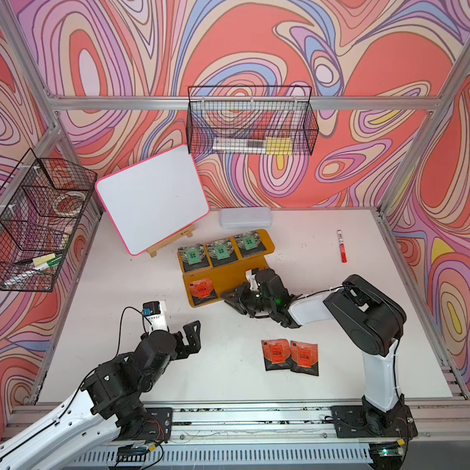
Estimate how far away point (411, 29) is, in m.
0.781
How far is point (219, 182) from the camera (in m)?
1.166
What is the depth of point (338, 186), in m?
1.182
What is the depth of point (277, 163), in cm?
111.0
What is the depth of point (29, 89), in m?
0.843
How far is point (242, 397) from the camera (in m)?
0.798
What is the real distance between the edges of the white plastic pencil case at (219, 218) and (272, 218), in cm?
21.1
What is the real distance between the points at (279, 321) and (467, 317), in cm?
54.0
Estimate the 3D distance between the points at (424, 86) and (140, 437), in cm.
124.3
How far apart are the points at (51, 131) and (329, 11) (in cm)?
86.2
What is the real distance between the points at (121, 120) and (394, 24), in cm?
82.2
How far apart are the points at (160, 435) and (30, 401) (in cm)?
39.9
